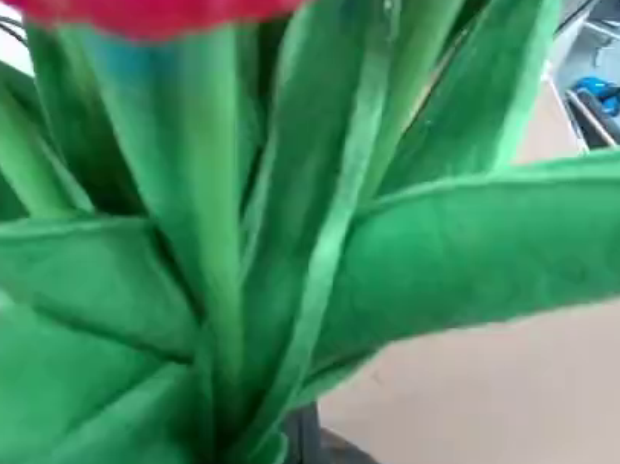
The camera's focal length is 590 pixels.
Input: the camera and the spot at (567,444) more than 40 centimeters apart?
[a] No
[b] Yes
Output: [b]
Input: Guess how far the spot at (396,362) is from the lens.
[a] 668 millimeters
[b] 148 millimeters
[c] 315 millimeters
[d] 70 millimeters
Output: [a]
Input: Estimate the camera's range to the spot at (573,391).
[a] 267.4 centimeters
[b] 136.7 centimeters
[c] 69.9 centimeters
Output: [c]
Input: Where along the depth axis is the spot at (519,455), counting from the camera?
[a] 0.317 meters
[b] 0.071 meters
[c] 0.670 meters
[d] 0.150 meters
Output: [c]
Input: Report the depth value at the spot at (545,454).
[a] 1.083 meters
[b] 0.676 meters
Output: [b]
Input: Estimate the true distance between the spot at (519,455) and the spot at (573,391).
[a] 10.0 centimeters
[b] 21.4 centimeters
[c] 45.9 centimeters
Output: [a]
